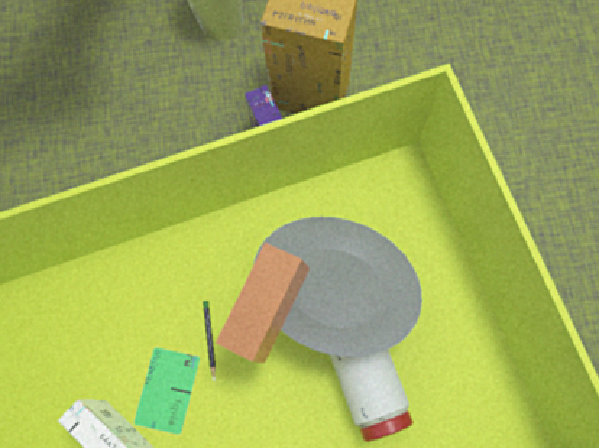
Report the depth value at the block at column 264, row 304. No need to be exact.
566 millimeters.
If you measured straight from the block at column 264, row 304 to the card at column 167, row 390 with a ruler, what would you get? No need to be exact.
202 millimeters.
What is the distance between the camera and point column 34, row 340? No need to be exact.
709 millimeters.
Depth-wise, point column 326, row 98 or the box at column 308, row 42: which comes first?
The box at column 308, row 42.
